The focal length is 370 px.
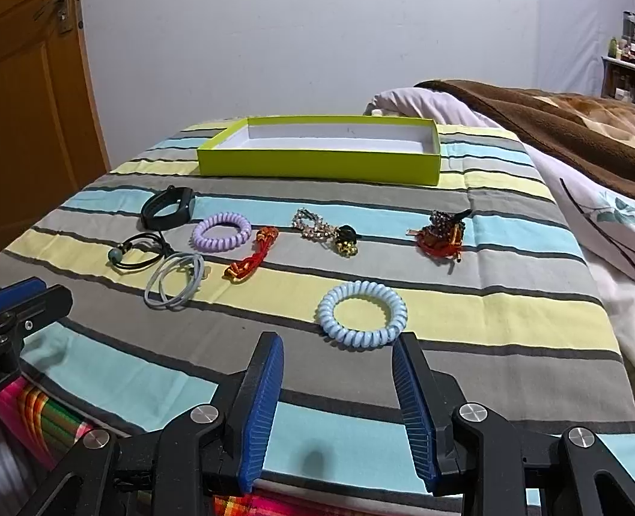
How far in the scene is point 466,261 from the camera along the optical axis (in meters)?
0.259

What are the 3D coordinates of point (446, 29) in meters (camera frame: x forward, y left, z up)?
(1.336, -0.557, 1.009)

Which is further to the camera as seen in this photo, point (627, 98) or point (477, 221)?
point (627, 98)

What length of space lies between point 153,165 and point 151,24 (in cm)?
103.2

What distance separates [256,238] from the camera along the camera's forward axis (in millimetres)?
291

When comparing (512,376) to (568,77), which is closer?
(512,376)

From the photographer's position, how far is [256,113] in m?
1.392

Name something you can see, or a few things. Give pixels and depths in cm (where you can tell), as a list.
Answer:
- beaded bracelet (328,230)
- light blue coil ring (363,313)
- empty lime-green tray (319,164): 38.0 cm
- black wristband (167,206)
- teal bead (116,256): 28.2 cm
- purple coil ring (221,230)

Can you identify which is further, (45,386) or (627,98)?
(627,98)

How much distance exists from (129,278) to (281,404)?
17.1 cm

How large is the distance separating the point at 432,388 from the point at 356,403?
0.298 ft

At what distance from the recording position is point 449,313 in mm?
217

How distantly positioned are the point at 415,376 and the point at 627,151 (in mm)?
743

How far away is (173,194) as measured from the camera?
37.2 centimetres

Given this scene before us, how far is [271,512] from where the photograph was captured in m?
0.126

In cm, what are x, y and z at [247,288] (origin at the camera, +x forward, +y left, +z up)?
(24.9, 4.8, -2.1)

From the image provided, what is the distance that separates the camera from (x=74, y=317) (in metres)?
0.227

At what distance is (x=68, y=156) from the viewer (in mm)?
997
